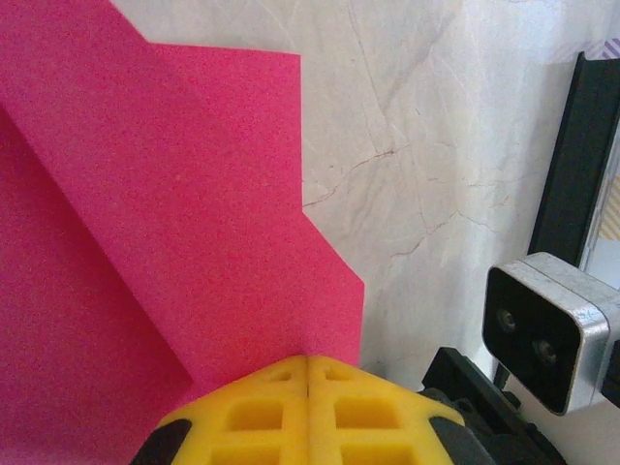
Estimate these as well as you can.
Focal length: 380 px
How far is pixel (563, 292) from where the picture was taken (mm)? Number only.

126

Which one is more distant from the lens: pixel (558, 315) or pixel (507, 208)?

pixel (507, 208)

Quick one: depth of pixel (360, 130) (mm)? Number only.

128

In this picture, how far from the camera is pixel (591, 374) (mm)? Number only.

118

